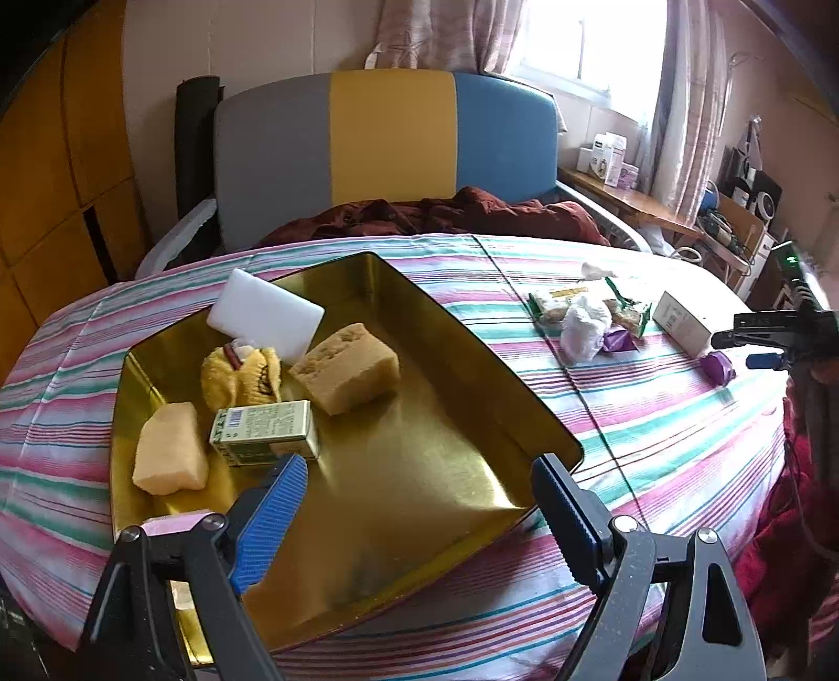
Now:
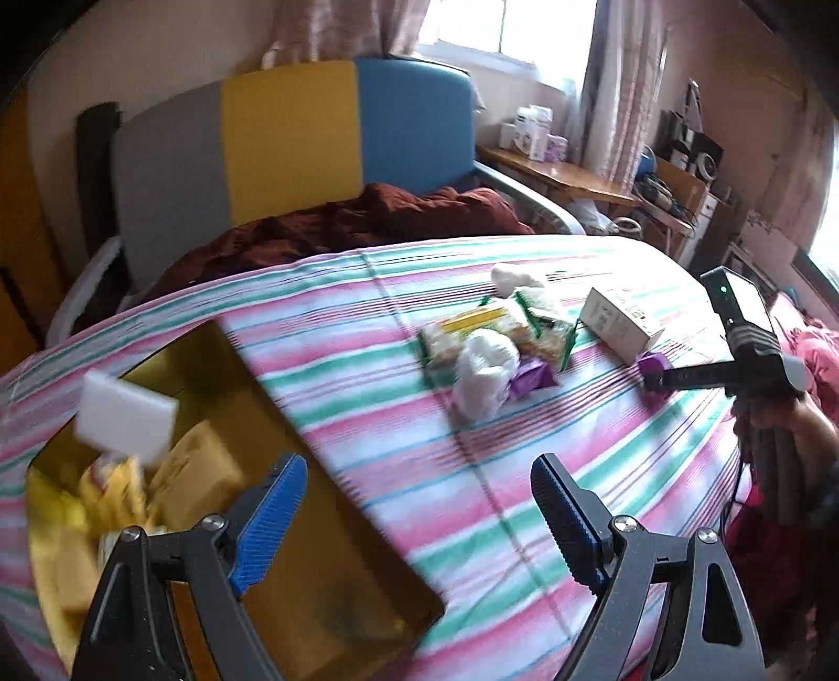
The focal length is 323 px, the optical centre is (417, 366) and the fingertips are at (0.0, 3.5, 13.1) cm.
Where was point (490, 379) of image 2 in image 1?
[591, 328]
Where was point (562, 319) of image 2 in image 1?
[641, 301]
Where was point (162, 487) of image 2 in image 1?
[304, 373]
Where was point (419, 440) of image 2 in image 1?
[535, 368]
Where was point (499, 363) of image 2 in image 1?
[598, 318]
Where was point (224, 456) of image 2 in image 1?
[383, 347]
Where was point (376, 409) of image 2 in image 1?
[500, 342]
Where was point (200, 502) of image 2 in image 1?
[356, 379]
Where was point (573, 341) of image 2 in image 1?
[645, 327]
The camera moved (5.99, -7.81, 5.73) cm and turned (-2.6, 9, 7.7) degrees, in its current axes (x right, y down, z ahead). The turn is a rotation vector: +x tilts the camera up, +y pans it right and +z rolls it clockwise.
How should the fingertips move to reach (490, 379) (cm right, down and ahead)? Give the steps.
Same point in image 1: (591, 328)
Lens distortion: too large to triangulate
Depth ≈ 23.3 cm
Right of the camera = (x − centre x) × depth / focal length = (490 − 417) × 23.3 / 323 = 5.3 cm
Down from the camera = (y − centre y) × depth / focal length = (379 − 366) × 23.3 / 323 = 0.9 cm
Offset = (right, down, depth) − fingertips = (5.3, 0.9, 23.3) − (0.0, 3.5, 13.1) = (5.3, -2.6, 10.2) cm
Between the fingers? no
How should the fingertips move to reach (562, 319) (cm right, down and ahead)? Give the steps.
Same point in image 1: (641, 301)
Lens distortion: too large to triangulate
Depth ≈ 28.2 cm
Right of the camera ≈ 13.8 cm
Down from the camera ≈ -4.4 cm
Offset = (right, down, depth) − fingertips = (13.8, -4.4, 28.2) − (0.0, 3.5, 13.1) = (13.8, -7.9, 15.1) cm
Between the fingers? no
